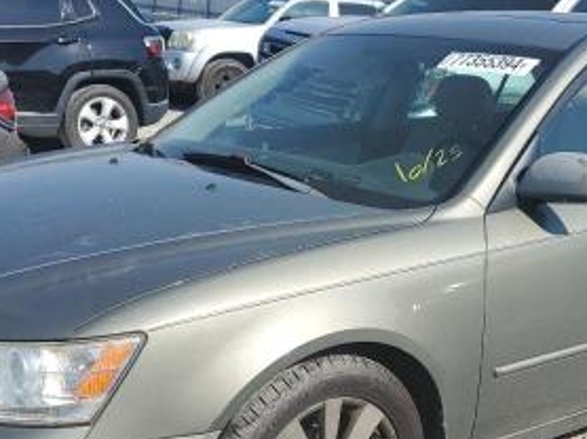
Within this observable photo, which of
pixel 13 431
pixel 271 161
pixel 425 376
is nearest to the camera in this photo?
pixel 13 431

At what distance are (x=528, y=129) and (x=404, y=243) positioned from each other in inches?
26.9

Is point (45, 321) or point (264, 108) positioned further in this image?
point (264, 108)

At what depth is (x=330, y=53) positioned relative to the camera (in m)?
4.38

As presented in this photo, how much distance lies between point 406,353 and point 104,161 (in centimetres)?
144

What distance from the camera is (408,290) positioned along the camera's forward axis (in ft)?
10.2

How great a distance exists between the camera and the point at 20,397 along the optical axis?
2.64 meters

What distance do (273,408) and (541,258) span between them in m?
1.09

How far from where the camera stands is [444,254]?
323 centimetres

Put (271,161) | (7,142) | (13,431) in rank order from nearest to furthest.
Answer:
(13,431), (271,161), (7,142)

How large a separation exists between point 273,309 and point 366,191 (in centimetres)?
77

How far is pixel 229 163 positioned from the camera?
3819 millimetres

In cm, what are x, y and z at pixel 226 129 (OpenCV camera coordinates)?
(-24, -33, 417)

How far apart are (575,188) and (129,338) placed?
4.75 feet

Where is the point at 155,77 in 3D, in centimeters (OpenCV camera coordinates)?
(-131, -134, 1079)

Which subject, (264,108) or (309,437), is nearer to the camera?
(309,437)

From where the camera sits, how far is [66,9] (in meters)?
10.4

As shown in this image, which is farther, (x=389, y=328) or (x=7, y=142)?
(x=7, y=142)

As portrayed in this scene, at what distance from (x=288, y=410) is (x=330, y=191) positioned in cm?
88

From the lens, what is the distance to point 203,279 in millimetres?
2829

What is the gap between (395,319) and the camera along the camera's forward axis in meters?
3.08

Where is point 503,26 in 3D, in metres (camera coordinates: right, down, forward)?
(0.78, -0.71, 4.18)

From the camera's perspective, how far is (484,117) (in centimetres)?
367
